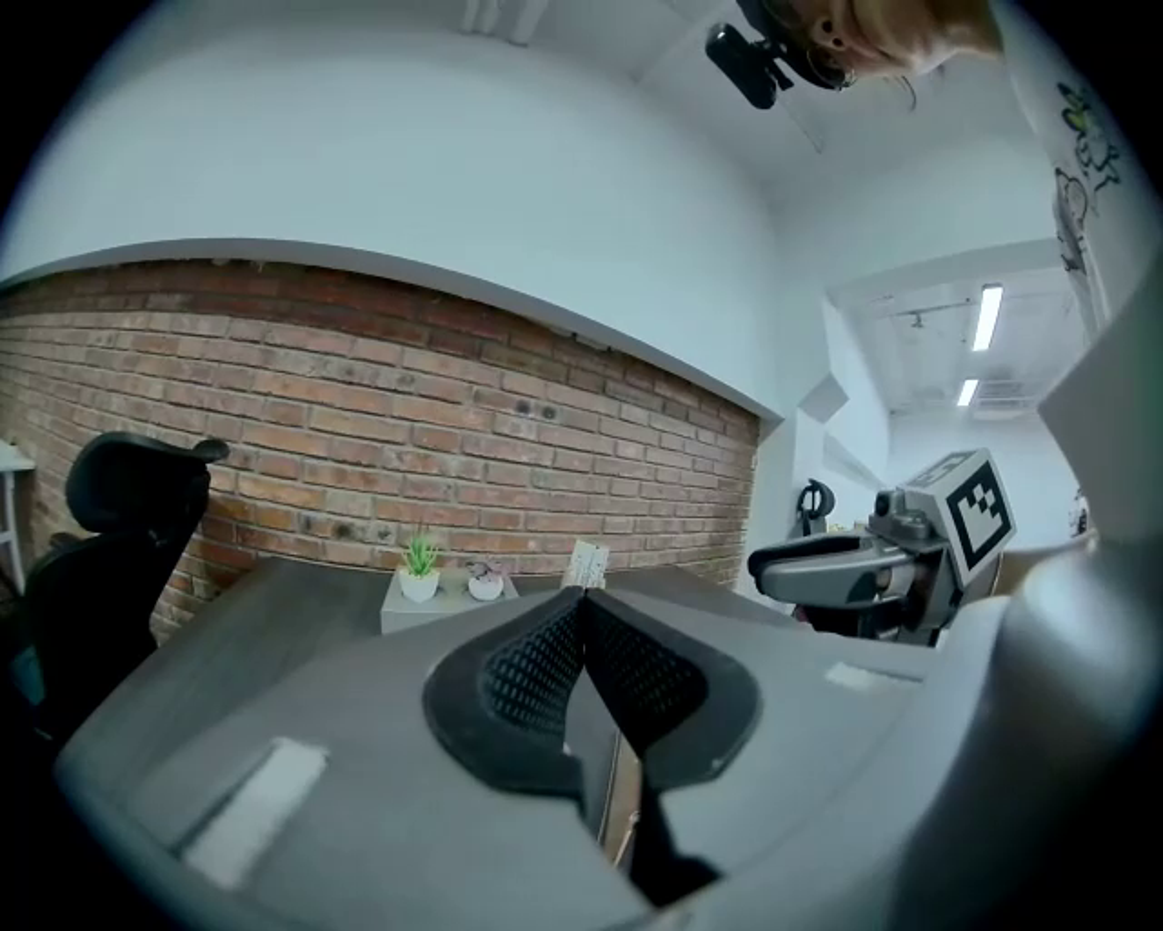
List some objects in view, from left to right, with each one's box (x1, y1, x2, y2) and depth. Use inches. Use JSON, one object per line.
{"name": "green potted plant", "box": [398, 529, 440, 604], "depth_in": 15.7}
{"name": "green potted plant", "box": [467, 560, 505, 602], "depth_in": 17.4}
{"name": "white card", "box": [562, 540, 609, 587], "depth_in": 24.8}

